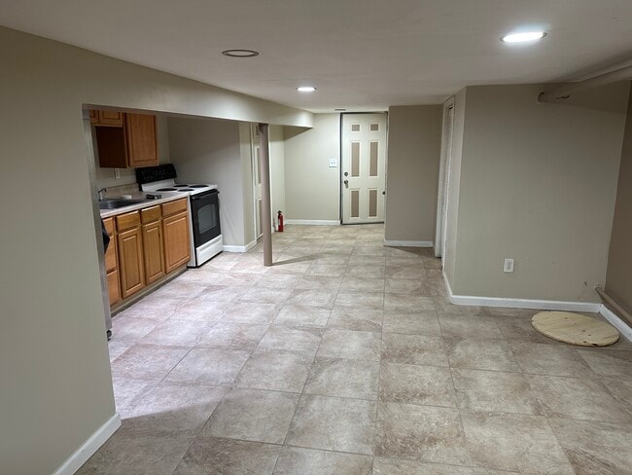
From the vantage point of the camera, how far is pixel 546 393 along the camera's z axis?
273 cm

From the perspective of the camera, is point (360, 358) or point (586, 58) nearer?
point (586, 58)

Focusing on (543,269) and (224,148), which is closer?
(543,269)

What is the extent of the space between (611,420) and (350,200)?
19.4 ft

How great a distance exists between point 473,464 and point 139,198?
4098mm

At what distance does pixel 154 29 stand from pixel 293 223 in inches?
262

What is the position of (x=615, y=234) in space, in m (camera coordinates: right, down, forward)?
(2.54, -0.03, 3.75)

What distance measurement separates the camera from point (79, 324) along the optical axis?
2.14 metres

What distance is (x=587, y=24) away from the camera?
1.70 meters

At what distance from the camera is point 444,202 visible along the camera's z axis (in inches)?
216

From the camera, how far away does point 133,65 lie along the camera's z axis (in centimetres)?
238

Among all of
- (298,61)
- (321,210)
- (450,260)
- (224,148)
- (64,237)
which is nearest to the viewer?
(64,237)

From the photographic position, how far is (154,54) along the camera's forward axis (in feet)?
7.14

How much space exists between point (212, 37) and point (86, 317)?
57.5 inches

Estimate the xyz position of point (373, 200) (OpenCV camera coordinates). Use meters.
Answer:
(1.05, -0.66, 8.05)

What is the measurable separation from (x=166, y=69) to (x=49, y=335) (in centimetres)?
161

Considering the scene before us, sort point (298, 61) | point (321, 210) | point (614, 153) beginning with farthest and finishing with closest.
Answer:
point (321, 210)
point (614, 153)
point (298, 61)

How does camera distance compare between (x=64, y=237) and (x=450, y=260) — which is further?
(x=450, y=260)

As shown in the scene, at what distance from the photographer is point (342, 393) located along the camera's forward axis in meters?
2.75

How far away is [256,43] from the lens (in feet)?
6.47

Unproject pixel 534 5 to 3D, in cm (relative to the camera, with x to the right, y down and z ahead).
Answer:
(72, -76, 145)

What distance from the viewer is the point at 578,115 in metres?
3.69

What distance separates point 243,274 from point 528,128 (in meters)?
3.32
